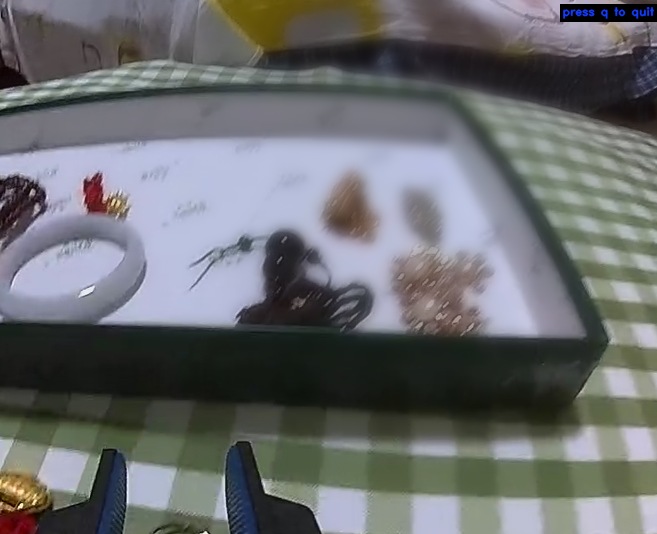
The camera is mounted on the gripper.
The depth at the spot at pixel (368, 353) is 0.150 m.
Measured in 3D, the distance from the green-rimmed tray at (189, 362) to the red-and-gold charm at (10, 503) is 0.069 m.
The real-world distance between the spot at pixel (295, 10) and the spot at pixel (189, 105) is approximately 0.300 m.
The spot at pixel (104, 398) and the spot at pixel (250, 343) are 0.060 m apart.
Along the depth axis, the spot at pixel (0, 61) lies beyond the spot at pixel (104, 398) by 1.832 m.
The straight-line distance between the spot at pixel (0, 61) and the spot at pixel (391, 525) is 2.615 m.
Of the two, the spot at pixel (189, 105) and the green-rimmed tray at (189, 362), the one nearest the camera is the green-rimmed tray at (189, 362).
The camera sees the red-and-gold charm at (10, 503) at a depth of 0.118 m.
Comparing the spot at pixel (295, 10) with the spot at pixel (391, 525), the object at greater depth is the spot at pixel (295, 10).
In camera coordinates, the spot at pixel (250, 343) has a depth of 0.145 m.
